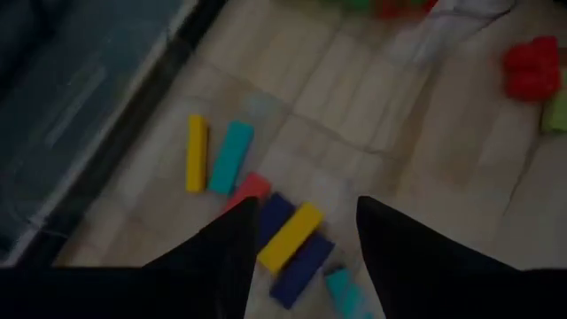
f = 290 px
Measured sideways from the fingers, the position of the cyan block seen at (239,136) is 5.7 centimetres left.
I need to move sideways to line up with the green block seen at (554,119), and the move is 28.1 centimetres right.
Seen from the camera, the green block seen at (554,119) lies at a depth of 30.8 centimetres.
